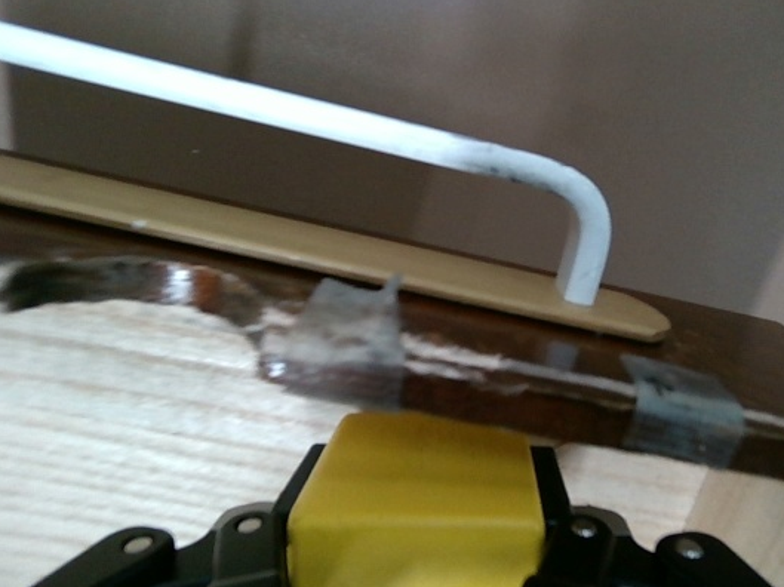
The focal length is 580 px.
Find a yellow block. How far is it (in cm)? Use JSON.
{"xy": [415, 522], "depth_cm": 10.8}
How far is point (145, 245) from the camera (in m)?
0.114
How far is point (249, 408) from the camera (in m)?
0.176
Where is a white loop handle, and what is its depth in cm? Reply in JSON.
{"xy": [20, 45], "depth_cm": 11.5}
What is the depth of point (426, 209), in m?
0.270
